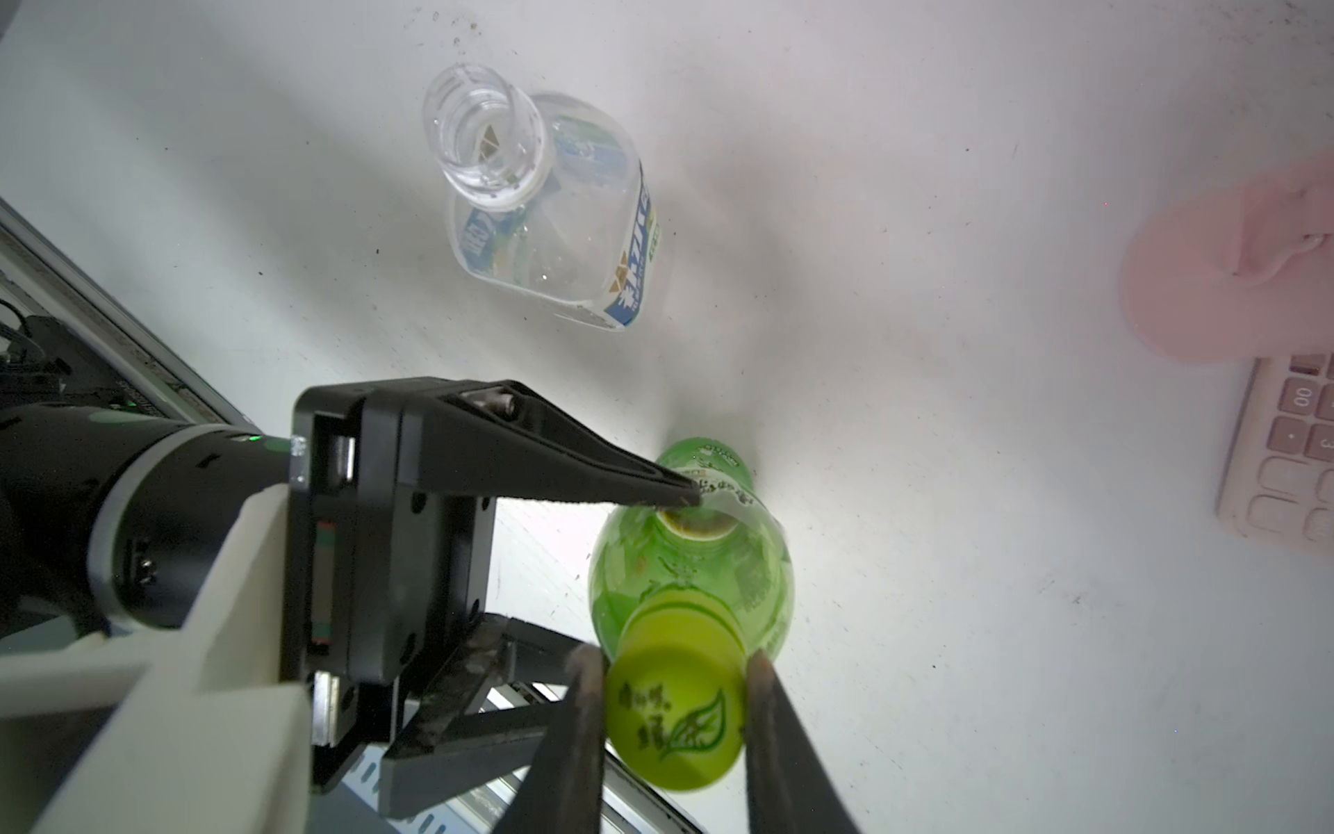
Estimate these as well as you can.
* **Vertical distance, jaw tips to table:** 220 mm.
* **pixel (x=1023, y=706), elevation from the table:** 0 mm.
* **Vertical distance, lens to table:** 312 mm.
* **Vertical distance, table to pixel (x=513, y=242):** 163 mm.
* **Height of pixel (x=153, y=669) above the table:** 249 mm.
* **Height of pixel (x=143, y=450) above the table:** 196 mm.
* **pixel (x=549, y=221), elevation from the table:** 163 mm.
